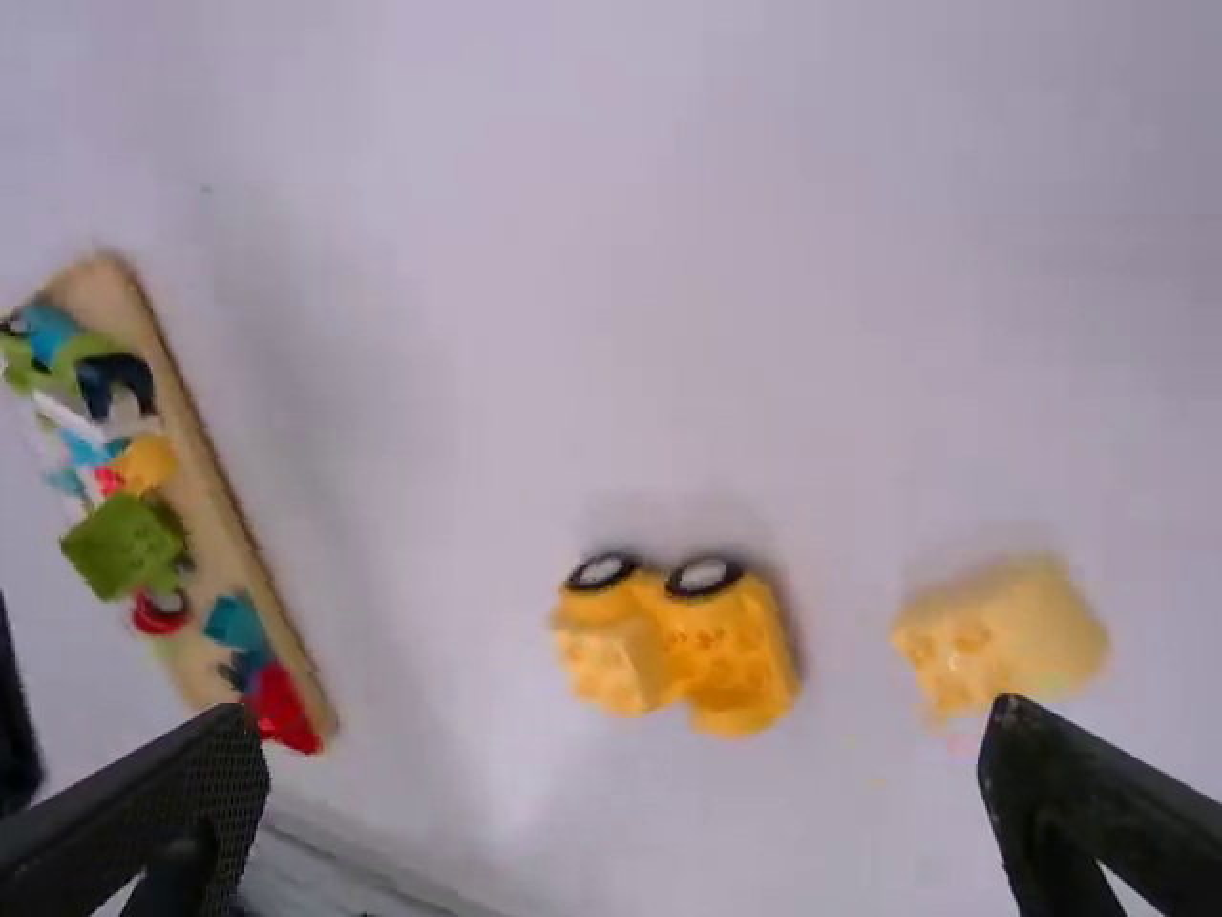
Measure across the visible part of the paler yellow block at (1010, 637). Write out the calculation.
Actual span ≈ 4.9 cm
Opposite edges: (917, 674), (1088, 607)
Span in pixels = √((1088 - 917)² + (674 - 607)²) = 184 px
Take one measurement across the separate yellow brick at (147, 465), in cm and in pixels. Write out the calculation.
Actual span ≈ 3.2 cm
Opposite edges: (132, 444), (160, 483)
Span in pixels = √((160 - 132)² + (483 - 444)²) = 48 px
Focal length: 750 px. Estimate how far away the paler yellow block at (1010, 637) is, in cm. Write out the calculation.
Distance = focal length · actual span / span in pixels = 750 · 4.9 / 184 = 20.0 cm
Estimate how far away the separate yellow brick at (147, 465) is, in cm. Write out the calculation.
Distance = focal length · actual span / span in pixels = 750 · 3.2 / 48 = 50.0 cm
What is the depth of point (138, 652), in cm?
74.0
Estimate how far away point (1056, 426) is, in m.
0.192
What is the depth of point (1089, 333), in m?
0.180
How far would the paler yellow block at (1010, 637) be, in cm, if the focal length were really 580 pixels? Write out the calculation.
Distance = focal length · actual span / span in pixels = 580 · 4.9 / 184 = 15.4 cm
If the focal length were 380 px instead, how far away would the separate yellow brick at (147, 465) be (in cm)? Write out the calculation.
Distance = focal length · actual span / span in pixels = 380 · 3.2 / 48 = 25.3 cm
